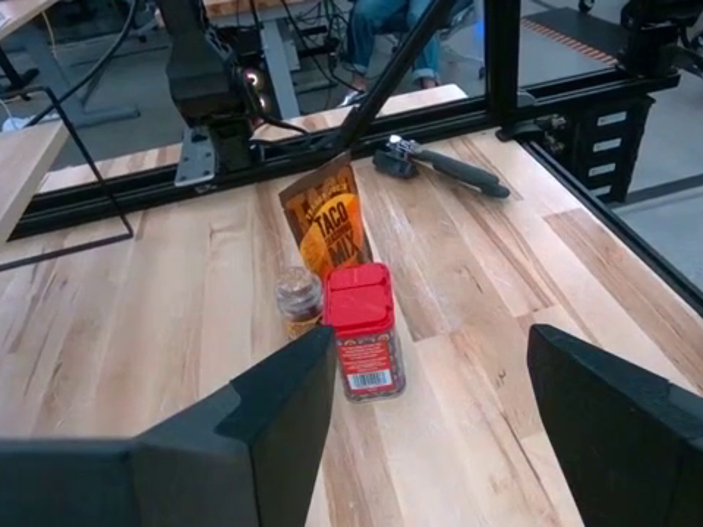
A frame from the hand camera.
Tell me the distance from the viewpoint to the surface at (448, 489). Give it in inches. Digits only.
11.7

Does the surface at (557, 141) or the surface at (128, 69) sit farther from the camera?
surface at (128, 69)

At what distance from the camera does the surface at (232, 246) appear? Give it in inches. Digits only.
21.5

I'd like the distance from the camera to the surface at (568, 280). Give it in inches. Digits only.
16.2

